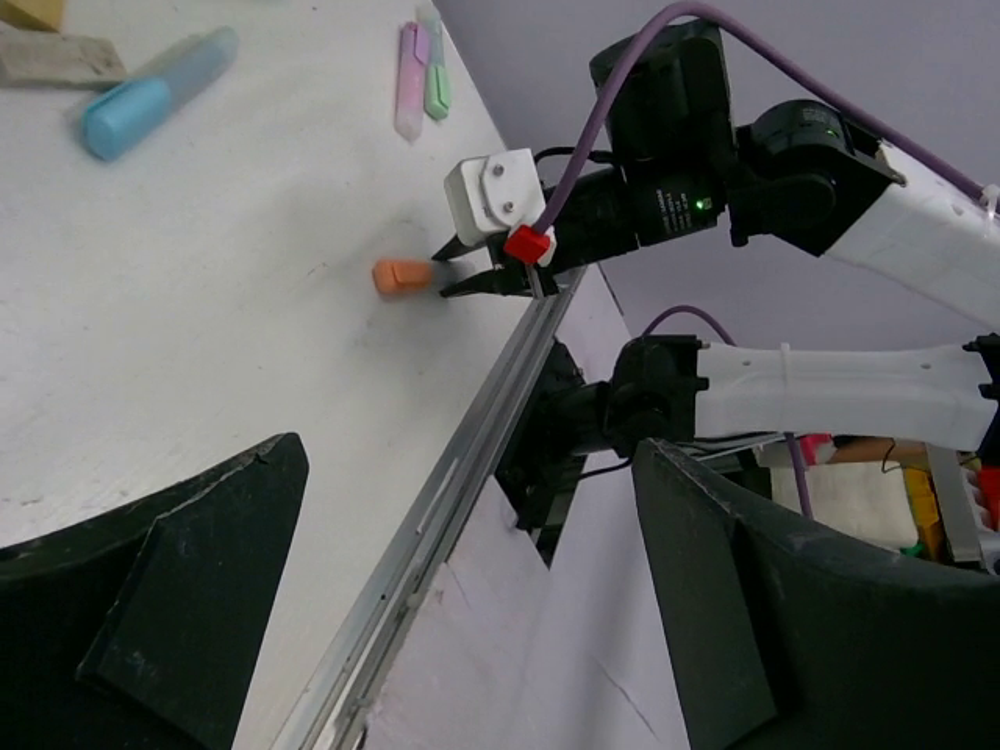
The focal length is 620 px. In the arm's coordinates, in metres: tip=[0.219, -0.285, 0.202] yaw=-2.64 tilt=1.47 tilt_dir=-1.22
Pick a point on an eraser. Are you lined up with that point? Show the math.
Eraser: pixel (36, 58)
Where the gripper would land, going straight down: (92, 547)
Offset right in the image ≈ -0.090 m
Offset up in the image ≈ 0.185 m
Image right, in the arm's axes = (cos(yaw), sin(yaw)) = (cos(-2.64), sin(-2.64)) = (-0.877, -0.481)
Image up, in the arm's axes = (-sin(yaw), cos(yaw)) = (0.481, -0.877)
Move = offset right × image right + offset up × image up = -0.090 × (-0.877, -0.481) + 0.185 × (0.481, -0.877) = (0.168, -0.119) m
Goal = tip + move = (0.219, -0.285) + (0.168, -0.119) = (0.387, -0.404) m
Length of the move = √(0.168² + (-0.119)²) = 0.206 m
Lined up (within 0.02 m)? 0.206 ≥ 0.02, so no
